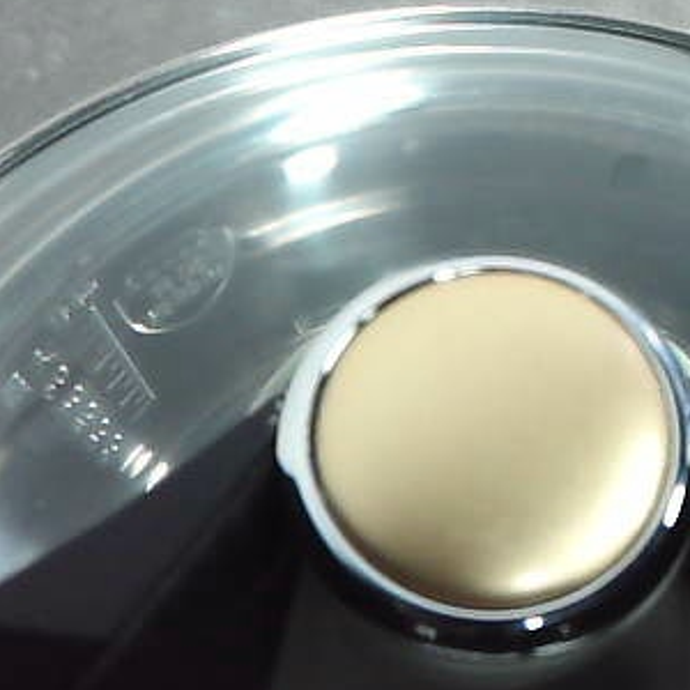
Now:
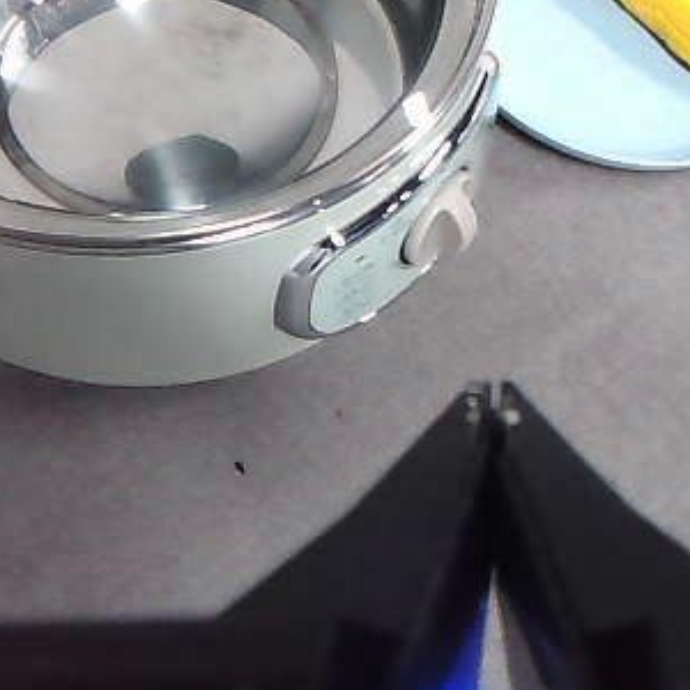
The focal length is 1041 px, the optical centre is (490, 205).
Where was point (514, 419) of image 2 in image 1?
on the gripper
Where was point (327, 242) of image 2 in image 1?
out of view
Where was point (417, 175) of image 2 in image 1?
out of view
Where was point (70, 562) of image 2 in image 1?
out of view
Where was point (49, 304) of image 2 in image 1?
out of view
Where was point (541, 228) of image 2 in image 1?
out of view
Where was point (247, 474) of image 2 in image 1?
out of view
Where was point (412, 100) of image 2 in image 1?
out of view
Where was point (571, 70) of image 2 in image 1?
out of view
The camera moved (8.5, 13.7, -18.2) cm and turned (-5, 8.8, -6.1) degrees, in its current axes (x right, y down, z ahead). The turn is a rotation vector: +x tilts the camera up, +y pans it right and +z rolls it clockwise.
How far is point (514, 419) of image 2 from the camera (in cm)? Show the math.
Same point in image 1: it moves with the camera, so can't triangulate
Depth: about 11.8 cm
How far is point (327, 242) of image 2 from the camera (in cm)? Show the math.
Same point in image 1: out of view, so can't triangulate
Depth: about 31.4 cm
